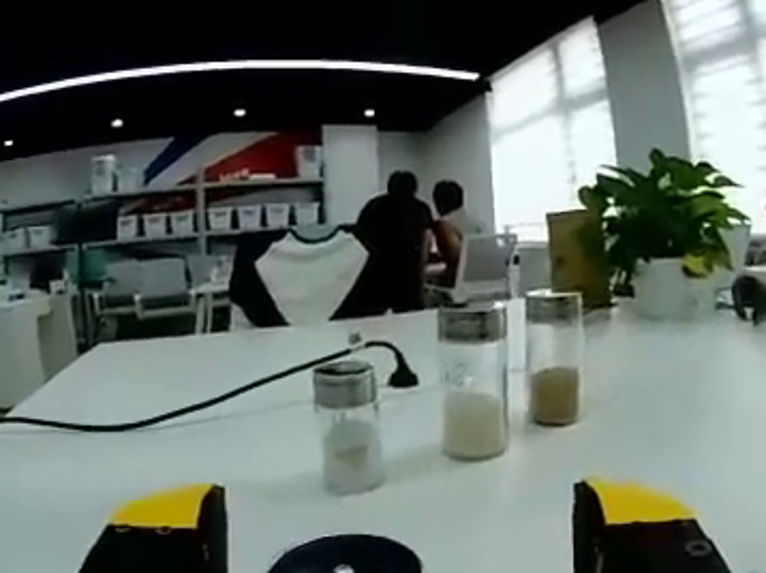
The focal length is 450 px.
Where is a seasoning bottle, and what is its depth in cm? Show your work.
Position in the image: (471, 336)
Edge pixels: (444, 382), (506, 381)
Size in pixels = sqrt((506 - 444)**2 + (382 - 381)**2) = 62 px
Physical size ~ 4.9 cm
Distance = focal length * physical size / size in pixels = 450 * 4.9 / 62 = 35.6 cm
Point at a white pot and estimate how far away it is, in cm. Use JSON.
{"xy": [662, 293], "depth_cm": 83.0}
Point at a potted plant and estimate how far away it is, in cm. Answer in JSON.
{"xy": [662, 219], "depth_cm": 81.6}
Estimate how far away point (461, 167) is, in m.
4.925
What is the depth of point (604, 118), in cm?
286.9
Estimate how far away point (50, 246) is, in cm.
373.4
